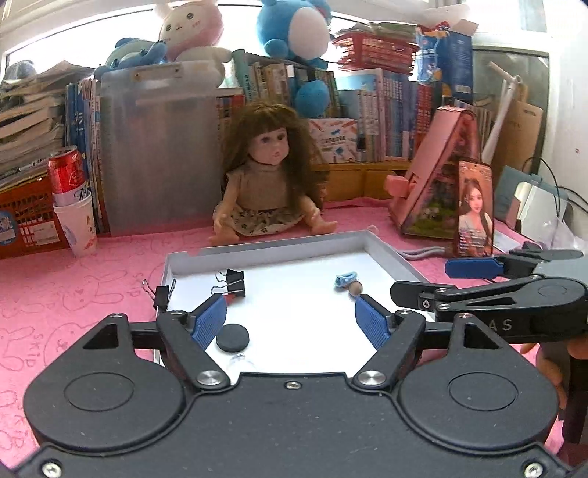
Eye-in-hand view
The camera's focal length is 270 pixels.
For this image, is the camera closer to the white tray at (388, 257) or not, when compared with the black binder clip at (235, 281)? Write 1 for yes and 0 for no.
0

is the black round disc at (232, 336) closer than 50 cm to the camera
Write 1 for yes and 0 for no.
1

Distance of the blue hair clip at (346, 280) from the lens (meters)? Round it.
The depth is 0.34 m.

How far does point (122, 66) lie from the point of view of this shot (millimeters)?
Roughly 380 mm from the viewpoint.

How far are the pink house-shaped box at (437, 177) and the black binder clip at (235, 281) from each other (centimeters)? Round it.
About 38 cm.

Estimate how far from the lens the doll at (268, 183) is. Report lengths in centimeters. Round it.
I'd say 46 cm.

